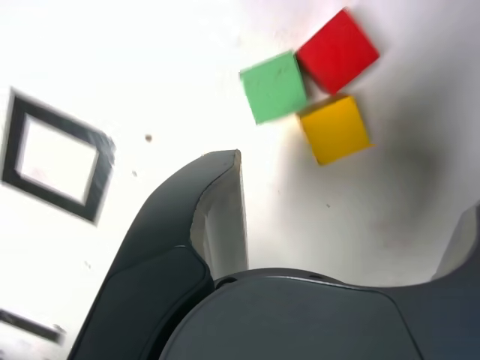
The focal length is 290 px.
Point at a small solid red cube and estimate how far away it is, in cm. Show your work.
Location: (339, 52)
Endpoints: (318, 31), (356, 76)
Apparent span = sqrt((356 - 318)^2 + (76 - 31)^2) = 59 px
Actual span: about 3.9 cm
Depth = focal length * actual span / apparent span = 290 * 3.9 / 59 = 19.2 cm
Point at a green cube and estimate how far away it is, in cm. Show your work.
Location: (272, 82)
Endpoints: (265, 61), (283, 115)
Apparent span = sqrt((283 - 265)^2 + (115 - 61)^2) = 57 px
Actual span: about 4.0 cm
Depth = focal length * actual span / apparent span = 290 * 4.0 / 57 = 20.4 cm
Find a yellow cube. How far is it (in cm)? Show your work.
Location: (334, 127)
Endpoints: (307, 139), (361, 117)
Apparent span = sqrt((361 - 307)^2 + (139 - 117)^2) = 58 px
Actual span: about 4.0 cm
Depth = focal length * actual span / apparent span = 290 * 4.0 / 58 = 20.0 cm
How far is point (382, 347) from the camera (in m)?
0.049
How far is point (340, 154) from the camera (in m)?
0.217
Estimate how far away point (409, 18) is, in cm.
21.8
